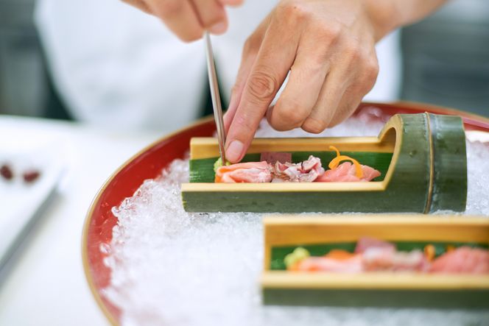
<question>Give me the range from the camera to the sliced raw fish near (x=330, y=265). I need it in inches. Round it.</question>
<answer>About 18 inches from the camera.</answer>
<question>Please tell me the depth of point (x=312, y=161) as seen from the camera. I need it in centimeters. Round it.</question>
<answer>Roughly 53 centimeters from the viewpoint.</answer>
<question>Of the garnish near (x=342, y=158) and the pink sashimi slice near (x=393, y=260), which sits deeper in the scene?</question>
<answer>The garnish, it's more distant.</answer>
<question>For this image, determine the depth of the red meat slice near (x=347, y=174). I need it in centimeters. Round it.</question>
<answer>Around 52 centimeters.</answer>
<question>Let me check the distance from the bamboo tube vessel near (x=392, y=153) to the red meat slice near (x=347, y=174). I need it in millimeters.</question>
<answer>Somewhere around 42 millimeters.</answer>
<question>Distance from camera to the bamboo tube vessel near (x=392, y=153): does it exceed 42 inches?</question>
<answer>No</answer>
